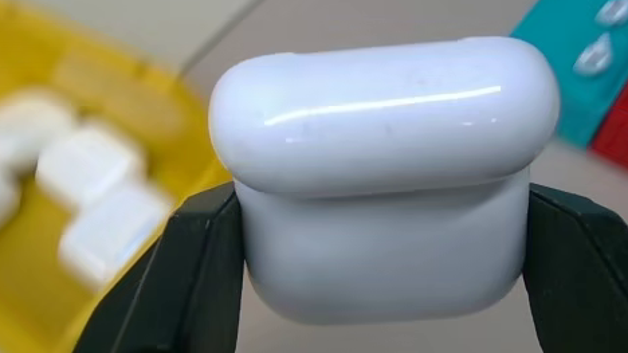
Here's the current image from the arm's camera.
What's the actual width across the white case? (in cm) Reply in plain English.
Answer:
To grasp the white case, the gripper must open about 4.7 cm.
How much distance separates the camera from the white case? (in cm) Reply in plain English.
Answer:
The z-distance from the camera to the white case is 7.7 cm.
